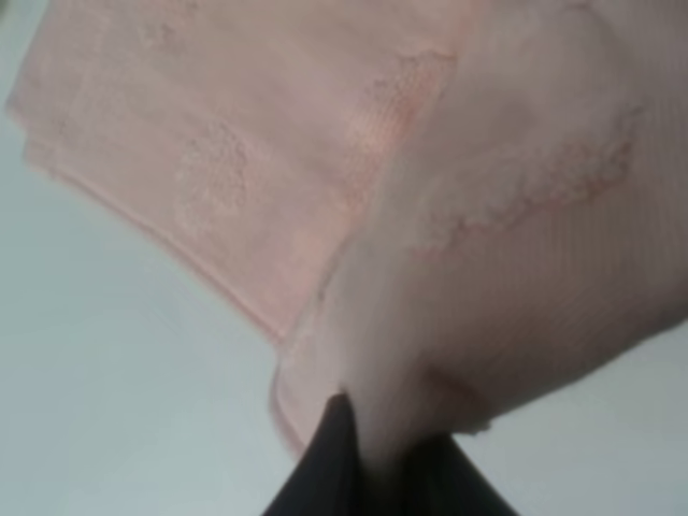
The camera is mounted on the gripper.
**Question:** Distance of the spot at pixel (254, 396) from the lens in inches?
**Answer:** 8.7in.

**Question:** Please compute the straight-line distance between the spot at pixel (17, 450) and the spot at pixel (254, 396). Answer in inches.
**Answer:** 4.1in.

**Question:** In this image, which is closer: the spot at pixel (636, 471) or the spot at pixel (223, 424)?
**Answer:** The spot at pixel (636, 471).

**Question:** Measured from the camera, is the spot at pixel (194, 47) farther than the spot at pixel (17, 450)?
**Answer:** Nope.

